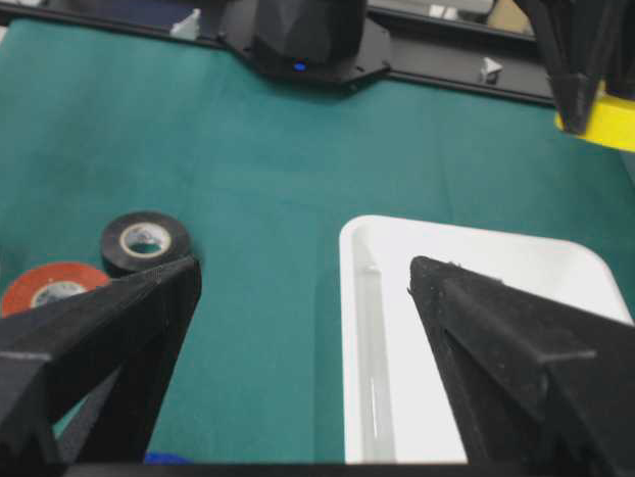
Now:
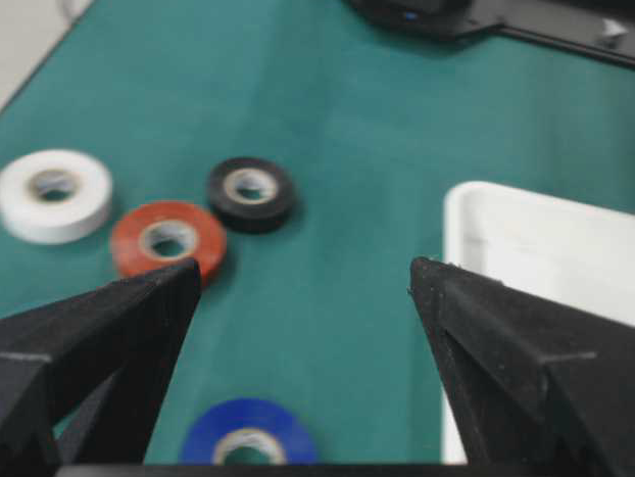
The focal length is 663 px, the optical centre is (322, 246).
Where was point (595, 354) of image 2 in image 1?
on the gripper
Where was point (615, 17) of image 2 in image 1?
[493, 56]
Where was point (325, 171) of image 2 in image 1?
[221, 219]
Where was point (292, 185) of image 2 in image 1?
[187, 235]
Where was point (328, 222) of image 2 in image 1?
[225, 268]
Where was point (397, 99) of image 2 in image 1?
[290, 145]
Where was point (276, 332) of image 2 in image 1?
[175, 383]
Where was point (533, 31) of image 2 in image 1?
[418, 73]
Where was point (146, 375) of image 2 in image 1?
on the gripper
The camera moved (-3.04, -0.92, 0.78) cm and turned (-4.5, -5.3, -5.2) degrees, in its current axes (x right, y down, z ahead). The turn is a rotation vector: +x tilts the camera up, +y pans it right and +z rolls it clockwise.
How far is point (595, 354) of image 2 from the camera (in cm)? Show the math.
Match in image 1: it moves with the camera, so can't triangulate
Estimated depth: about 8.7 cm
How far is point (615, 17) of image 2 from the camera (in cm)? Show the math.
Match in image 1: (493, 56)
Lens distortion: small
Without the rotation = (493, 56) rotated by (4.5, 5.3, 5.2) degrees = (586, 12)
Disparity in x = 586 - 615 = -29 px
Pixels from centre = 586 - 322 = 264 px
Depth = (focal length * move right - pixels from centre * move ahead) / disparity = (663 * (-3.04) - 264 * 0.78) / (-29) = (-2015.52 - 205.92) / (-29) = -2221.44 / (-29) = 76.6 cm
